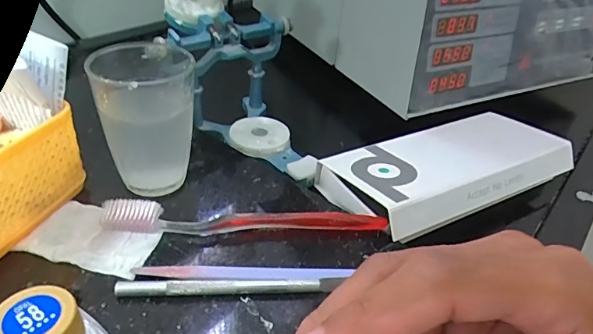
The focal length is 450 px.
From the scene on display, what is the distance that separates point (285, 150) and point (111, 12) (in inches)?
19.19

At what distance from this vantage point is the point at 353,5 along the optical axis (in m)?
0.46

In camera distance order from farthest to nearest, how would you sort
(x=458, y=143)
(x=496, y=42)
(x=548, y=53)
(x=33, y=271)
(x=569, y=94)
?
(x=569, y=94) → (x=548, y=53) → (x=496, y=42) → (x=458, y=143) → (x=33, y=271)

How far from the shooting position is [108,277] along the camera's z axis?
0.27 meters

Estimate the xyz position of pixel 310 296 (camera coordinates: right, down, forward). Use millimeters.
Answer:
(9, 77, 268)

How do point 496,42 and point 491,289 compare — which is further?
point 496,42

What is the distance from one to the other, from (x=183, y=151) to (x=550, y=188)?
0.33 metres

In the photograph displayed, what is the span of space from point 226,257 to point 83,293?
0.08 meters

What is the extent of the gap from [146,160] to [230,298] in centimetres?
11.3

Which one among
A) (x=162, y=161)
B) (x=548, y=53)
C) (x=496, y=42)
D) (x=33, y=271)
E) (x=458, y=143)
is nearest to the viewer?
(x=33, y=271)

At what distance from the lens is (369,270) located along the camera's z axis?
0.15 meters

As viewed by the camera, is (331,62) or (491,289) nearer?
(491,289)

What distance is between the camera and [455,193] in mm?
335

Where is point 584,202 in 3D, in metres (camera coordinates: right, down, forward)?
(0.254, 0.031, 0.399)

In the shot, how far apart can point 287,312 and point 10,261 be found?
16.8 centimetres

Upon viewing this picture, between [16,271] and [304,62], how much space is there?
1.341 ft

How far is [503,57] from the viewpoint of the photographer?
18.75 inches

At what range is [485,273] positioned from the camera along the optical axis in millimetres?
125

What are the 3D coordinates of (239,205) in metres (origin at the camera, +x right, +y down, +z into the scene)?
(-0.042, 0.028, 0.331)

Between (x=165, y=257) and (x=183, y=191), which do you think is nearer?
(x=165, y=257)

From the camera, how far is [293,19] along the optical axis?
58.5 cm

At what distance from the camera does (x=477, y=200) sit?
348 mm

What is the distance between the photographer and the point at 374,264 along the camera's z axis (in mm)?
151
